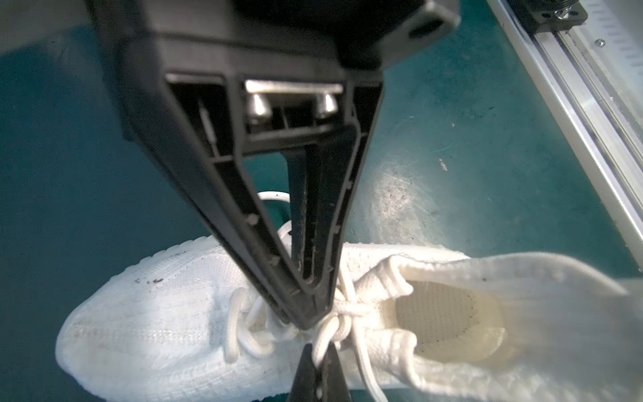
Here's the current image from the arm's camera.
Question: Check if point (535, 62) is closer to camera than point (488, 200). (Y/N)
Answer: N

Question: Check if point (458, 66) is closer to camera than point (261, 372). (Y/N)
Answer: N

Question: Check if point (474, 57) is closer to camera than point (359, 297). (Y/N)
Answer: N

Question: Point (69, 340) is how far from the camera in cm?
Answer: 10.6

